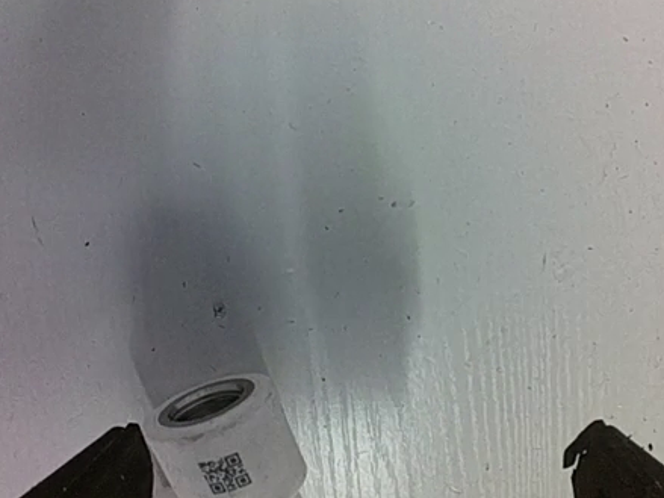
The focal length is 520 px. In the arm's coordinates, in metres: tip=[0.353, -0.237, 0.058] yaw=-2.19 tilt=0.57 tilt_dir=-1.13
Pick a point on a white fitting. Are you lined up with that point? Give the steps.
White fitting: at (223, 457)
Where the gripper would land: (313, 378)
Offset right in the picture ≈ -0.029 m
Offset up in the picture ≈ -0.007 m
Picture right, in the arm's axes = (cos(yaw), sin(yaw)) = (cos(-2.19), sin(-2.19)) = (-0.580, -0.814)
Picture up, in the arm's axes = (-sin(yaw), cos(yaw)) = (0.814, -0.580)
Move = offset right · picture right + offset up · picture up = -0.029 · (-0.580, -0.814) + (-0.007) · (0.814, -0.580) = (0.011, 0.028) m
Target = tip + move = (0.353, -0.237) + (0.011, 0.028) = (0.364, -0.209) m
Length of the move = √(0.011² + 0.028²) = 0.030 m
Lined up (within 0.02 m)? 0.030 ≥ 0.02, so no
